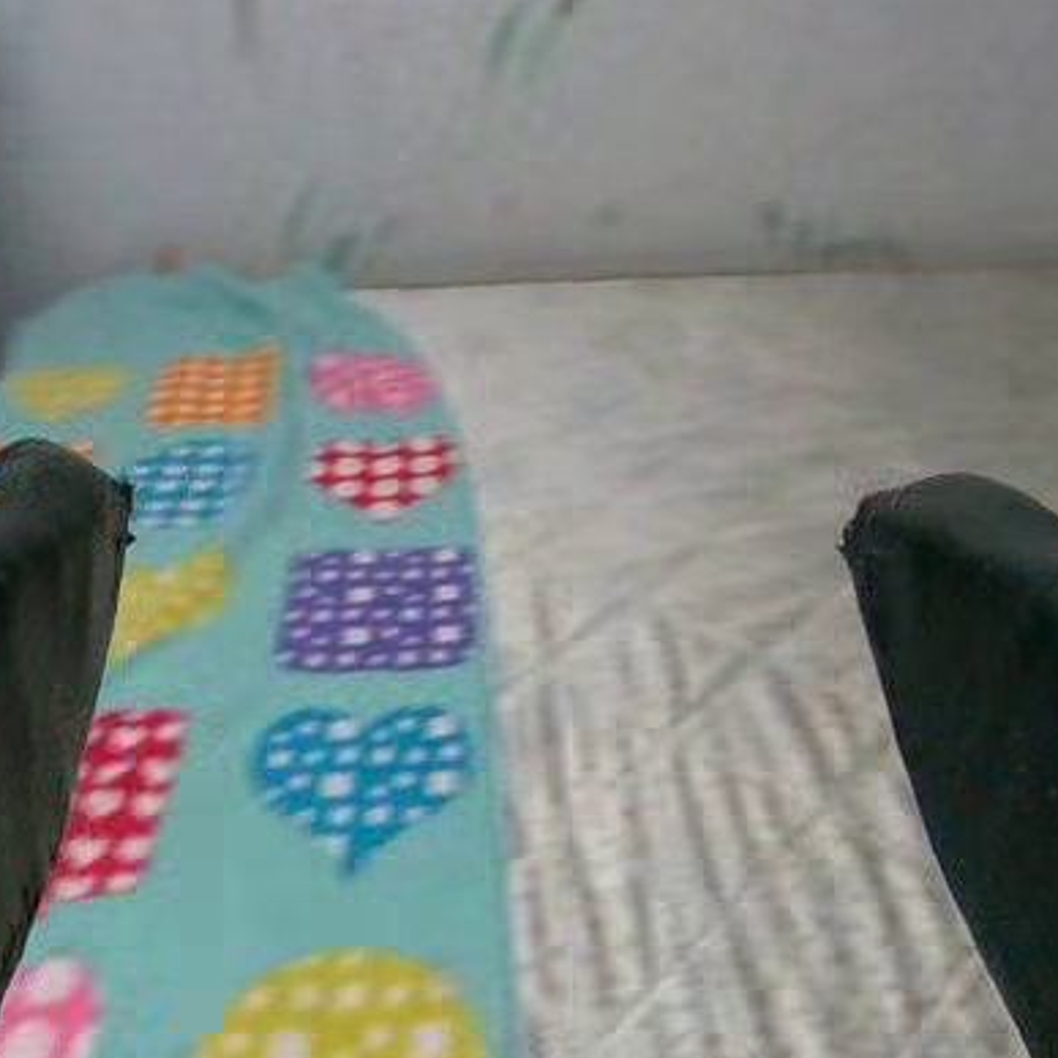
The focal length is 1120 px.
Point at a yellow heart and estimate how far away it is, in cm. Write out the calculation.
Location: (353, 1032)
Edge pixels: (216, 1034), (478, 1034)
Apparent span = 478 - 216 = 262 px
Physical span ≈ 11.6 cm
Distance from the camera = focal length · physical span / apparent span = 1120 · 11.6 / 262 = 49.6 cm
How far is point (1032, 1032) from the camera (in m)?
0.077
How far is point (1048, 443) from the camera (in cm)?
89.4
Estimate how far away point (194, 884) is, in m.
0.566
